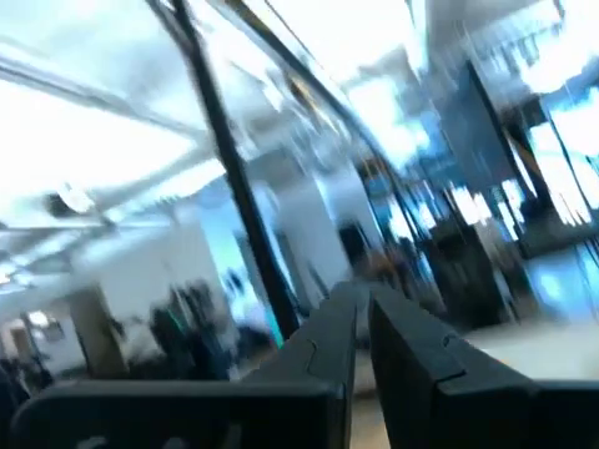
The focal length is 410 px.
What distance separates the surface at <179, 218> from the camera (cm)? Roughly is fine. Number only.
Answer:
492
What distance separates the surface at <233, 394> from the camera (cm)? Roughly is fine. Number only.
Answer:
4
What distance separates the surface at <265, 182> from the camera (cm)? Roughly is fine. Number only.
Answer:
487
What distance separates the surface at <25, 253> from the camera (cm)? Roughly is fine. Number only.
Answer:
479
